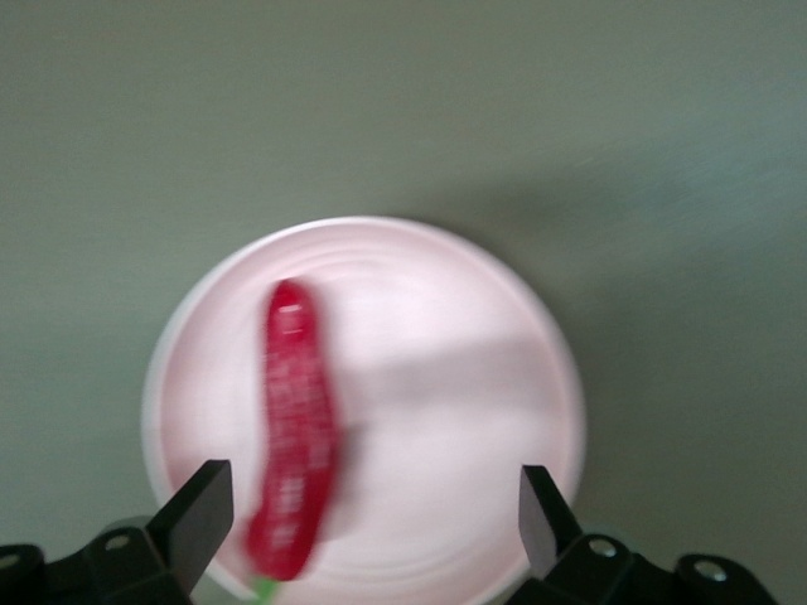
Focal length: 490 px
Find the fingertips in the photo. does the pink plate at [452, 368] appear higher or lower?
higher
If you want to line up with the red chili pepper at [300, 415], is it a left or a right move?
left
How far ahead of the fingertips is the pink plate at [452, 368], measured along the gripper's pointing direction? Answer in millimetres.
74 mm
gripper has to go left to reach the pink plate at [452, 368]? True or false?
false
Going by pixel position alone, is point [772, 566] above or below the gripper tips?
below
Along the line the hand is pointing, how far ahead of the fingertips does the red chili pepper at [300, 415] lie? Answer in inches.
2.1 in
